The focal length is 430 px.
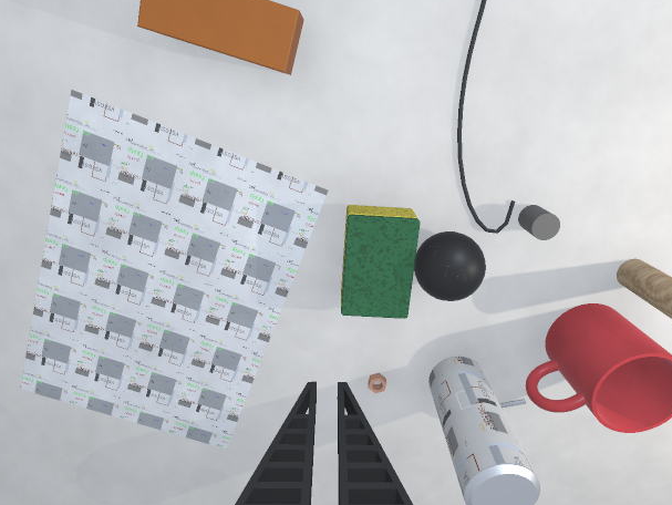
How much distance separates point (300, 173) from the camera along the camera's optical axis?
1.145 feet

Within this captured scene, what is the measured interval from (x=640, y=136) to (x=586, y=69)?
0.073 metres

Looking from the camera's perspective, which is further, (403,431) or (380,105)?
(403,431)

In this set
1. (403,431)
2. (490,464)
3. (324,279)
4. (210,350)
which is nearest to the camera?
(490,464)

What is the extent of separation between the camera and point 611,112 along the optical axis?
0.330m

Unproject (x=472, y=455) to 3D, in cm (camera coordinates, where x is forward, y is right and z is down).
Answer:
(30.4, 9.7, 14.5)

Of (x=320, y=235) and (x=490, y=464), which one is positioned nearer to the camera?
(x=490, y=464)

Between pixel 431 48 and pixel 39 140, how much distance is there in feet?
1.028

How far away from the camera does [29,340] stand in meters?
0.406

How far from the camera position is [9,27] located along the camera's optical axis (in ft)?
1.028

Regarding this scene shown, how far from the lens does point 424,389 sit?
0.423 meters

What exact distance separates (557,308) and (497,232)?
10.0 cm

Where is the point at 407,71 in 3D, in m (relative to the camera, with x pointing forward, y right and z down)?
(0.321, 0.055, -0.137)

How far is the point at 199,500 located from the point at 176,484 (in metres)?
0.032

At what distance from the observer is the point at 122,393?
0.427 m

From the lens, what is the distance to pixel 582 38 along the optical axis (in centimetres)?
31.2

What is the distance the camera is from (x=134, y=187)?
35.4 cm
